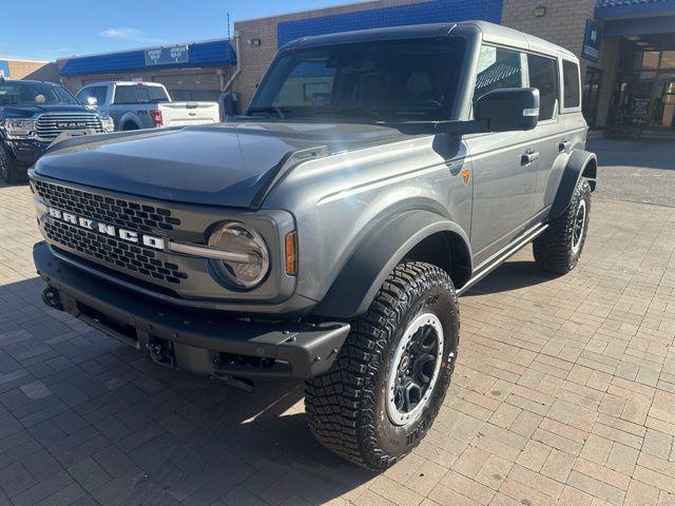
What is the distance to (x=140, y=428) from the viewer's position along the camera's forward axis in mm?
2764

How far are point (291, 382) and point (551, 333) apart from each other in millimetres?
2055

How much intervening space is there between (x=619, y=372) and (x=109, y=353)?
3.47 meters

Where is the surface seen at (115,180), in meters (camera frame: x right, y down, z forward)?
(-0.96, -0.31, 2.16)

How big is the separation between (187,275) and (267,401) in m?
1.31

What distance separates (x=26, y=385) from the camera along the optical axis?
315 centimetres

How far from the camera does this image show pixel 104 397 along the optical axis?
120 inches

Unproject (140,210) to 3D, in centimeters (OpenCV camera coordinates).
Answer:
(-81, -18, 207)

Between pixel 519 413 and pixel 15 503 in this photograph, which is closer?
pixel 15 503

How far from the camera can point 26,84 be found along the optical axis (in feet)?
34.2

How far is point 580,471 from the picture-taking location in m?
2.44

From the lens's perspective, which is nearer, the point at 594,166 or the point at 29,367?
the point at 29,367

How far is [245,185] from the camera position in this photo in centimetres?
188

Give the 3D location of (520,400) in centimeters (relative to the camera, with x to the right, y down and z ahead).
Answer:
(110, 88, 302)

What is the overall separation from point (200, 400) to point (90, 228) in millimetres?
1252

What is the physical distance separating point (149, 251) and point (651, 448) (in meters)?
2.66

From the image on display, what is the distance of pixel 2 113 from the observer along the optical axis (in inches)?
367

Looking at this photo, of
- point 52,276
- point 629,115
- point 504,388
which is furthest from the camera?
point 629,115

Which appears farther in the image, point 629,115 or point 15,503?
point 629,115

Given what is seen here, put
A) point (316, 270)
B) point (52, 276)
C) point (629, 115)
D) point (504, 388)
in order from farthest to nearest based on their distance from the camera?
point (629, 115) > point (504, 388) > point (52, 276) > point (316, 270)

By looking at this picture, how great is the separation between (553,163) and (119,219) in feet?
11.8

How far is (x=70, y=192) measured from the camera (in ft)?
7.99

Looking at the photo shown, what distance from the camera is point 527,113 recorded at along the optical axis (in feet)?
8.74
